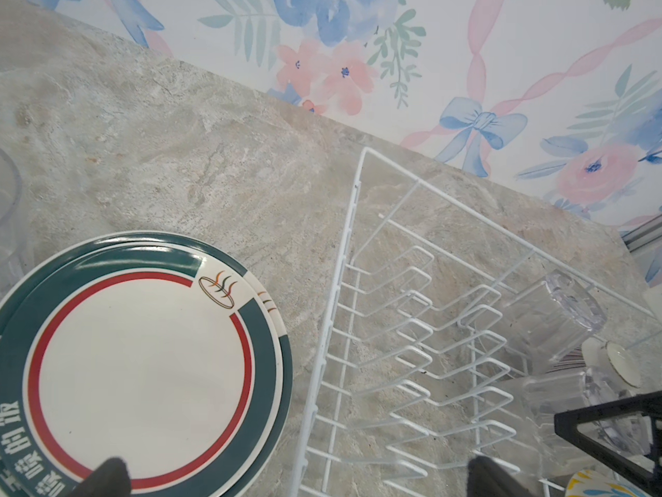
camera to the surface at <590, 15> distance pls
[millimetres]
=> 495 millimetres
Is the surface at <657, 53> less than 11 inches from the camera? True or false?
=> False
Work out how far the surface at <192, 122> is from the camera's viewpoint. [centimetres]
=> 41 centimetres
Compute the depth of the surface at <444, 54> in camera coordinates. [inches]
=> 20 inches
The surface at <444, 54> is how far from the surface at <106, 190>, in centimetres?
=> 46 centimetres
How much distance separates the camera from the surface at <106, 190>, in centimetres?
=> 31 centimetres
